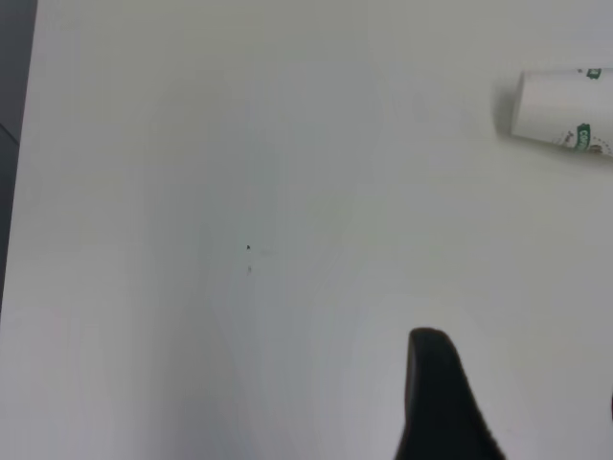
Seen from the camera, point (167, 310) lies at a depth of 21 in.
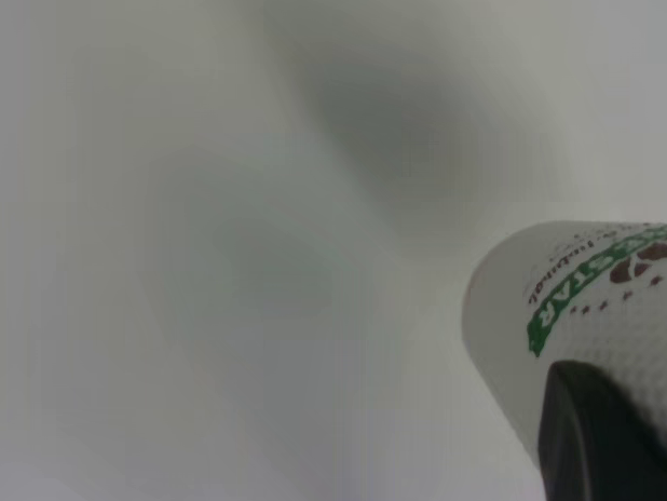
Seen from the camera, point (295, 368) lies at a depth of 14 in.
